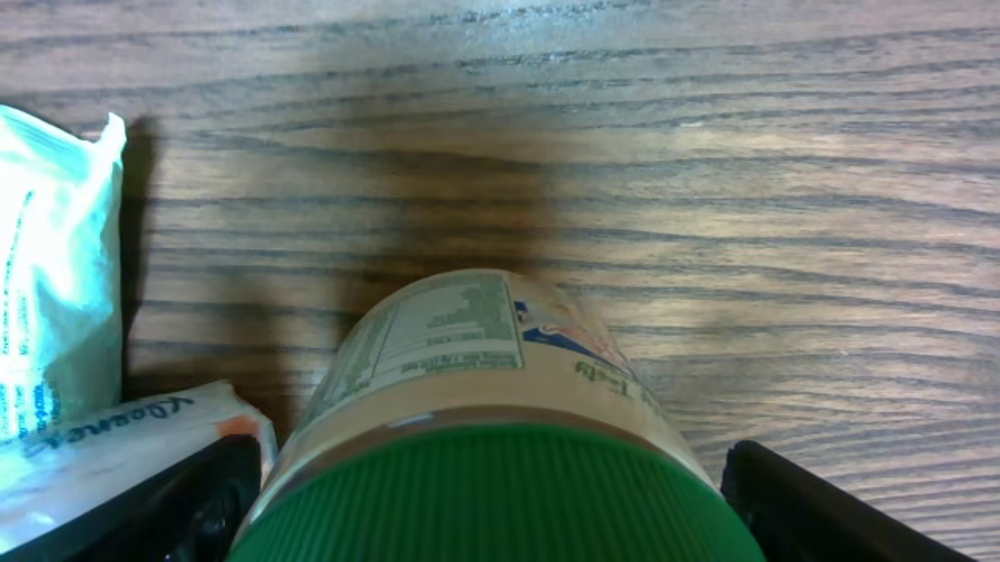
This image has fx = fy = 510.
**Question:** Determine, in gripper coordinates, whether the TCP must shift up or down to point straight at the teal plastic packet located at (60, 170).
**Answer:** Up

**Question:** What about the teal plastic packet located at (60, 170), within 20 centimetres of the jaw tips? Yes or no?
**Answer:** Yes

